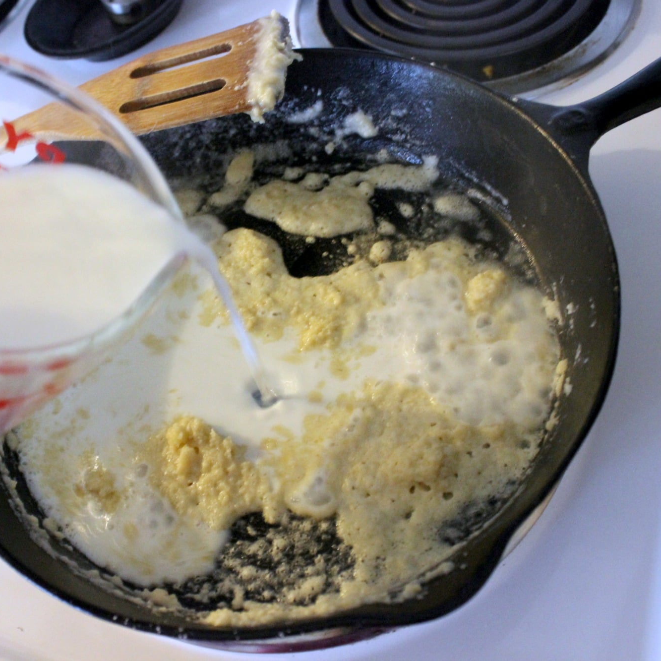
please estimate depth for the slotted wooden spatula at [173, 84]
48.7 cm
